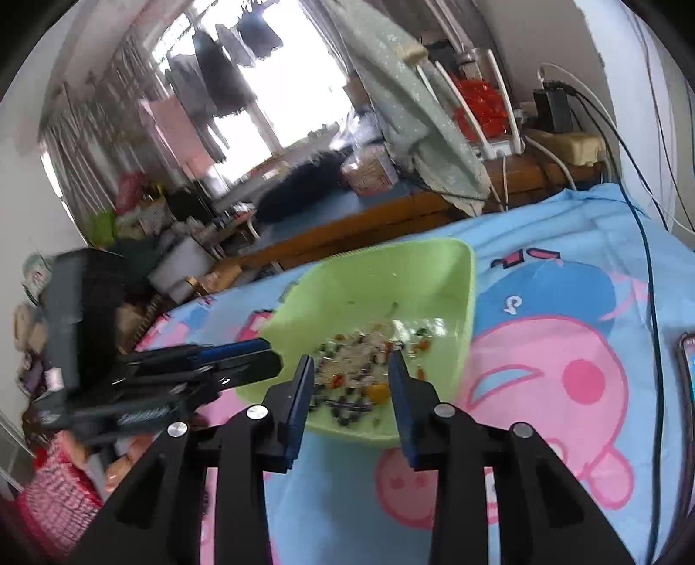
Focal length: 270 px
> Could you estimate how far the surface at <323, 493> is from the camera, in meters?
I'd estimate 0.137 m.
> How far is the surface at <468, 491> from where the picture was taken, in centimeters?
Around 4.2 cm.
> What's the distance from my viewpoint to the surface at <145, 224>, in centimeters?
Its depth is about 188.9 cm.
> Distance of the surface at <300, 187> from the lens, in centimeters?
About 55.1 cm from the camera.
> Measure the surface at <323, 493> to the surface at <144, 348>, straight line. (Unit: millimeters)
It comes to 664 mm.
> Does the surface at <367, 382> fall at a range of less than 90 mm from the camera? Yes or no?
no
